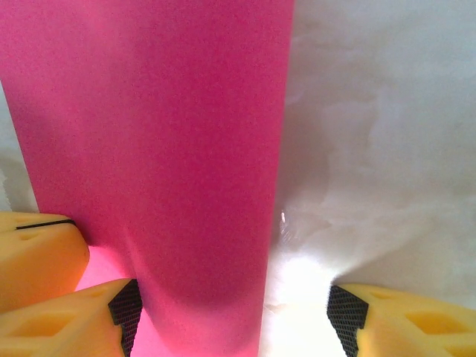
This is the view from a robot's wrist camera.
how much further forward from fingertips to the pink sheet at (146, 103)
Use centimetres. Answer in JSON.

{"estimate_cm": 0.7}

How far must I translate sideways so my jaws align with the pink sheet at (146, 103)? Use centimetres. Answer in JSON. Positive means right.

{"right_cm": -2.4}

